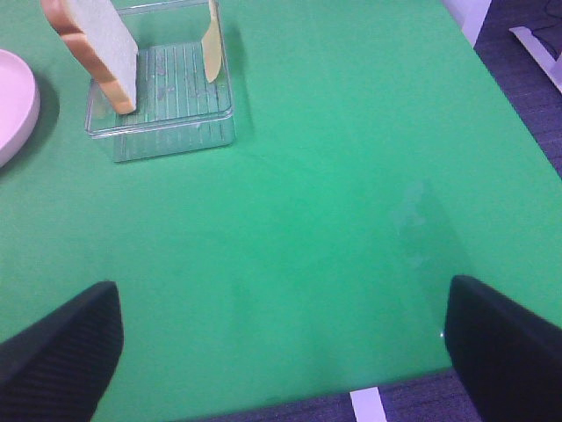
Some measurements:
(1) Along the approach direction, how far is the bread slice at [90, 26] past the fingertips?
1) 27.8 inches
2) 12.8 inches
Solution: 2
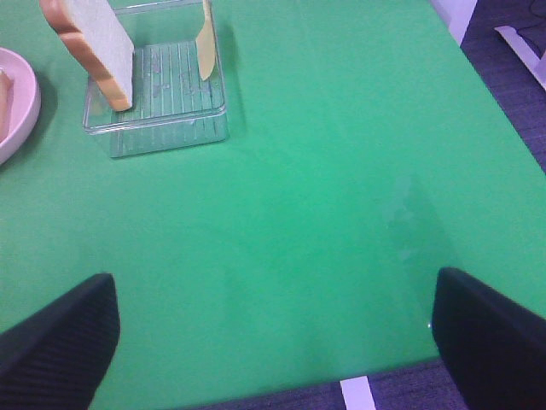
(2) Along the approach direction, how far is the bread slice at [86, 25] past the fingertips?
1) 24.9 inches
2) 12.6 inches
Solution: 2
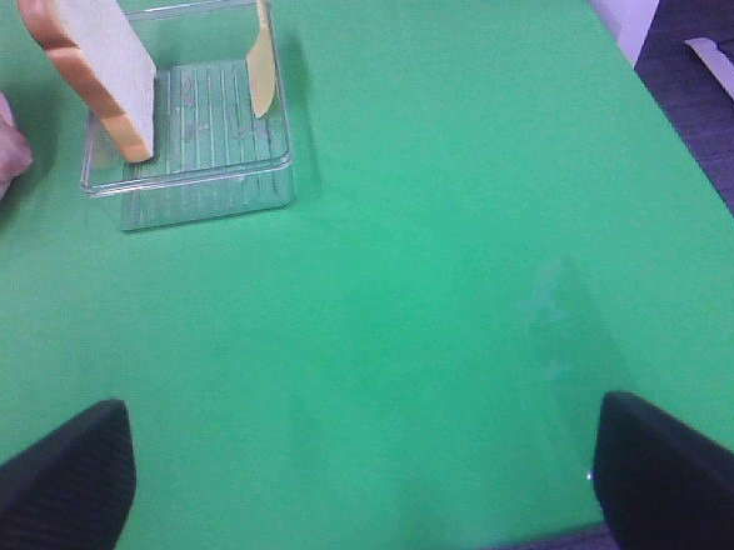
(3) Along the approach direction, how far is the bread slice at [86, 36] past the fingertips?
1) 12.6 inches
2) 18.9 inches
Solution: 1
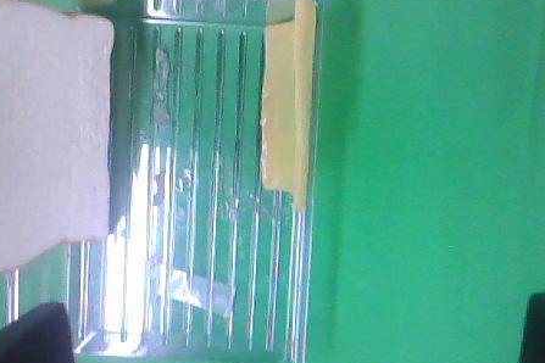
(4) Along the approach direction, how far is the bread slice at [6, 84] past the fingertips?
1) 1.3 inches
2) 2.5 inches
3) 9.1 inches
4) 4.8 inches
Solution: 4
